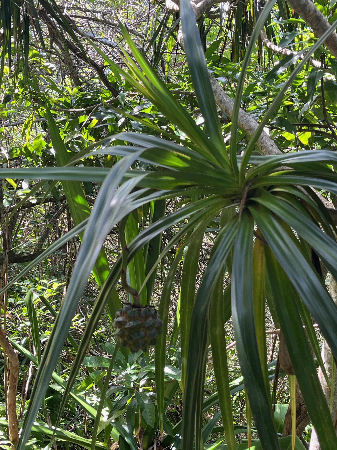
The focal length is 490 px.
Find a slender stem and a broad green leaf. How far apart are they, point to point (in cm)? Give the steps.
Slender stem: at (125, 262), depth ≈ 125.3 cm
Broad green leaf: at (33, 322), depth ≈ 267.9 cm
Gap in the image plane ≈ 76.2 cm
Depth gap = 267.9 - 125.3 = 142.6 cm
Distance = sqrt(gap in the image plane^2 + depth gap^2) = sqrt(76.2^2 + 142.6^2) = 161.7 cm
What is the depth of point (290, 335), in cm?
134.1
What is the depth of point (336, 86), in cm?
245.6
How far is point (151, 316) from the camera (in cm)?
135.0
